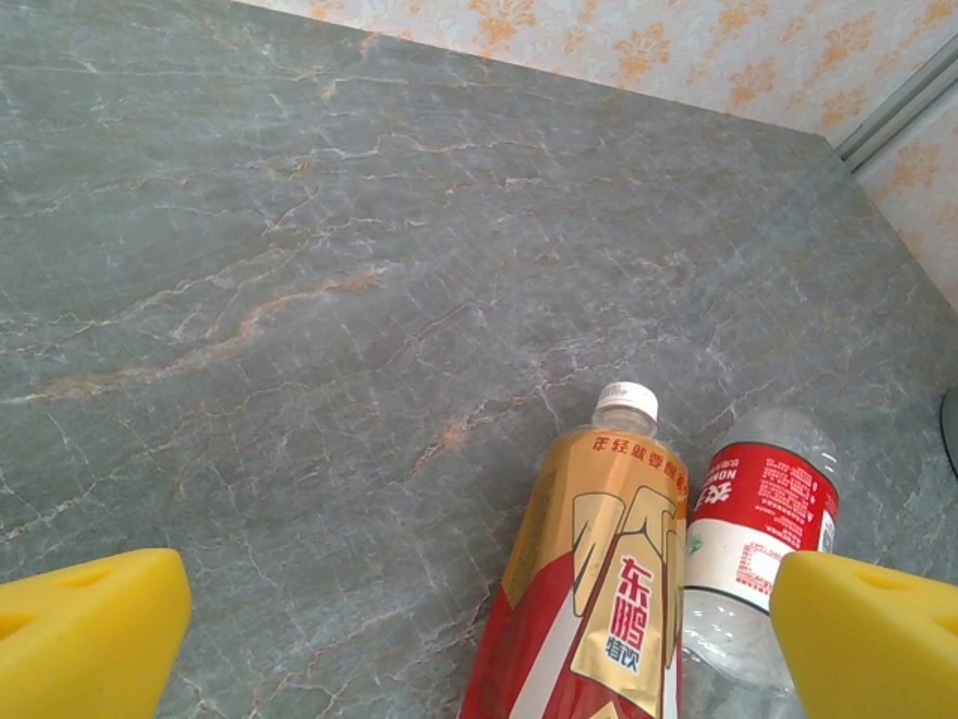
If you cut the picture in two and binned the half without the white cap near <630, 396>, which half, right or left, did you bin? Left.
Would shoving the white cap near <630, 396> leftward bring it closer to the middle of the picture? Yes.
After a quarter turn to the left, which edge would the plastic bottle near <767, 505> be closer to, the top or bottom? Top.
